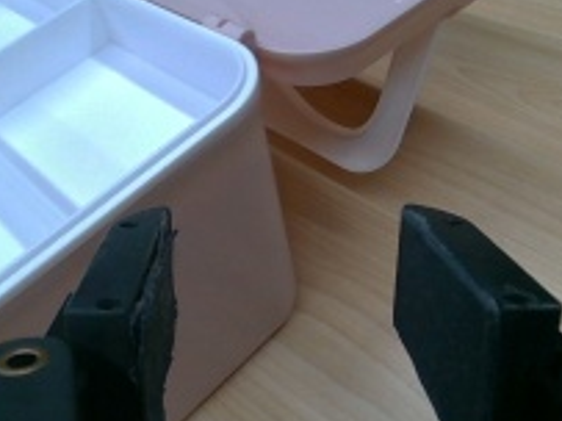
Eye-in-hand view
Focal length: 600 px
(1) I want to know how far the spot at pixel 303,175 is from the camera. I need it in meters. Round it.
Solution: Estimated at 0.33 m.
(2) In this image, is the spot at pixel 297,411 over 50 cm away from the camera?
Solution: no
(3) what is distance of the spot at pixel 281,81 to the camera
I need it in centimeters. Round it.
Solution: 23 cm, roughly.
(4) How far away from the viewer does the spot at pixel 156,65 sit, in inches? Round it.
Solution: 9 in or so.
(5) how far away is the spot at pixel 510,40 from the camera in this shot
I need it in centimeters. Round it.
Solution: Around 38 cm.
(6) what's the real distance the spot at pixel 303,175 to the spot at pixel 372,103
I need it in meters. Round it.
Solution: 0.07 m
